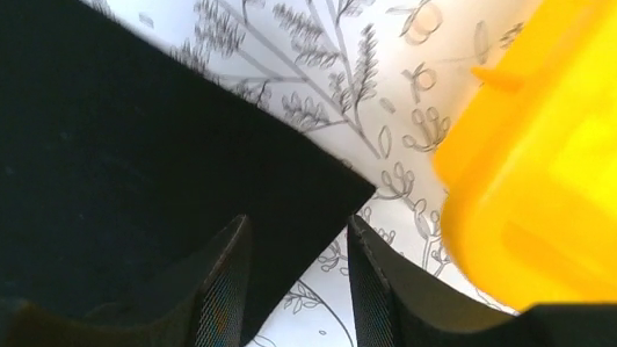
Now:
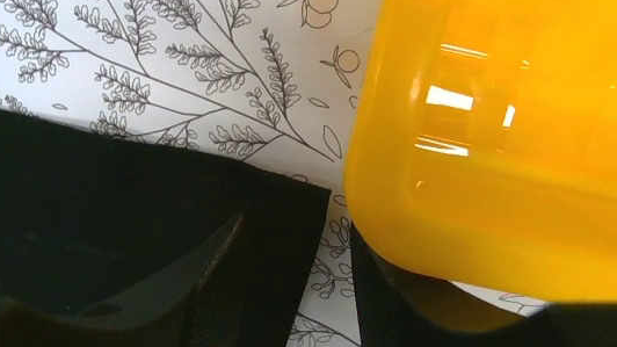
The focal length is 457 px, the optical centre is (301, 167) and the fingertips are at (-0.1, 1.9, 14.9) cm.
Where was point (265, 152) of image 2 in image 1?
[325, 131]
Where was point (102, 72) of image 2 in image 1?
[204, 4]
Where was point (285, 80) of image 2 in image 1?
[369, 75]
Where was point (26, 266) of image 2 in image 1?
[47, 164]
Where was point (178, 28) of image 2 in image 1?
out of view
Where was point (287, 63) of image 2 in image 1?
[377, 60]
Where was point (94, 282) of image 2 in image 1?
[116, 200]
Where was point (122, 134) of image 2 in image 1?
[200, 70]
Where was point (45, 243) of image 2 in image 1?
[78, 148]
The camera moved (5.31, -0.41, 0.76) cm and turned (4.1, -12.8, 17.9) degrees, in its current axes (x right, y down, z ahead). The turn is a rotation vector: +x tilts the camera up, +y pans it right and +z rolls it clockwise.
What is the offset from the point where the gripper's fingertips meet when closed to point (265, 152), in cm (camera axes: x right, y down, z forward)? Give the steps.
In image 1: (325, 131)
Lens distortion: small
With the camera's turn undone = (325, 131) rotated by (-4.1, 12.8, -17.9) degrees = (421, 141)
Shift in x = 421 - 265 = 156 px
Pixels from centre = 421 - 301 = 120 px
Depth = (focal length * move right - pixels from centre * move ahead) / shift = (457 * 5.31 - 120 * 0.76) / 156 = (2426.67 - 91.2) / 156 = 2335.47 / 156 = 15.0 cm
Right of the camera = (x - centre x) * depth / focal length = (265 - 301) * 15.0 / 457 = -1.2 cm
Down from the camera = (y - centre y) * depth / focal length = (152 - 167) * 15.0 / 457 = -0.5 cm
Offset = (right, down, depth) - fingertips = (-1.2, -0.5, 15.0) - (-0.1, 1.9, 14.9) = (-1.1, -2.4, 0.1) cm
Between the fingers? no
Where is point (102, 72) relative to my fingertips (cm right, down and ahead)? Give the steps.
In image 1: (204, 4)
Lens distortion: small
With the camera's turn undone = (204, 4) rotated by (-4.1, 12.8, -17.9) degrees = (269, 64)
Shift in x = 269 - 102 = 167 px
Pixels from centre = 269 - 301 = -32 px
Depth = (focal length * move right - pixels from centre * move ahead) / shift = (457 * 5.31 - (-32) * 0.76) / 167 = (2426.67 - (-24.32)) / 167 = 2450.99 / 167 = 14.7 cm
Right of the camera = (x - centre x) * depth / focal length = (102 - 301) * 14.7 / 457 = -6.4 cm
Down from the camera = (y - centre y) * depth / focal length = (72 - 167) * 14.7 / 457 = -3.1 cm
Offset = (right, down, depth) - fingertips = (-6.4, -3.1, 14.7) - (-0.1, 1.9, 14.9) = (-6.3, -5.0, -0.2) cm
Between the fingers? no
